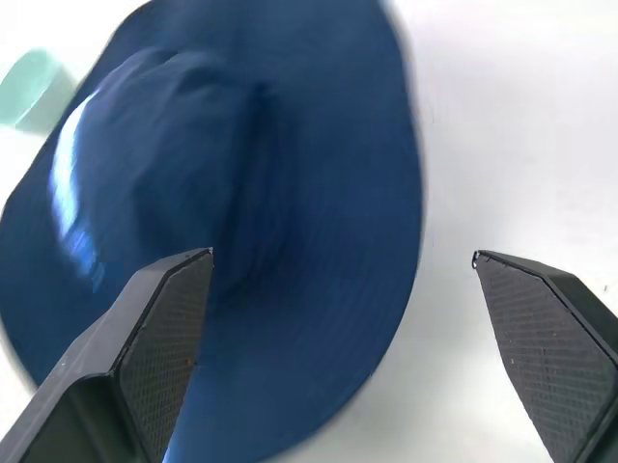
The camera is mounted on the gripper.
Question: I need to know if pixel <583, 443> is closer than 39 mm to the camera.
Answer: no

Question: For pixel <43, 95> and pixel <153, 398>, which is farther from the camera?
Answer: pixel <43, 95>

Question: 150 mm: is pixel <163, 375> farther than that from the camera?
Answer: no

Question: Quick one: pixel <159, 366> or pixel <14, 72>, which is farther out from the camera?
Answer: pixel <14, 72>

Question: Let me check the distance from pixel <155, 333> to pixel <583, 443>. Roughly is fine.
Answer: about 77 mm

